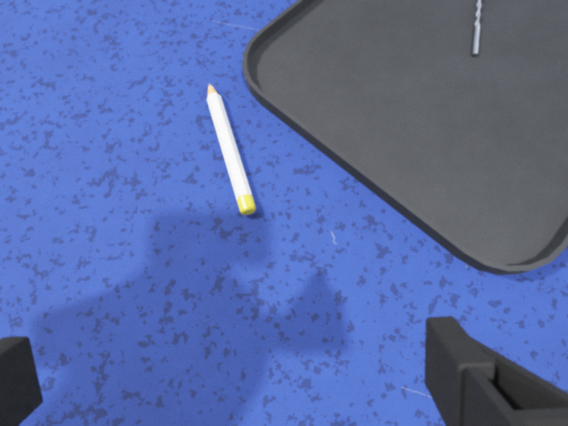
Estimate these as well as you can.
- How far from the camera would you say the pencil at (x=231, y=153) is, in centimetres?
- It's roughly 21.5 centimetres from the lens.
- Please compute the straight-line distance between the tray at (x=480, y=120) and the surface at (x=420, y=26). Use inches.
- It's about 3.5 inches.
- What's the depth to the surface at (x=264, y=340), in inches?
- 7.2 inches or so.
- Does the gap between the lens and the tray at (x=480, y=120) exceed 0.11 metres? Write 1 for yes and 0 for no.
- 1
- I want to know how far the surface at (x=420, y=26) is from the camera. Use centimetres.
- Its depth is about 24.7 centimetres.
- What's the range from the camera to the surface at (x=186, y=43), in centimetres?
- 26.2 centimetres, roughly.
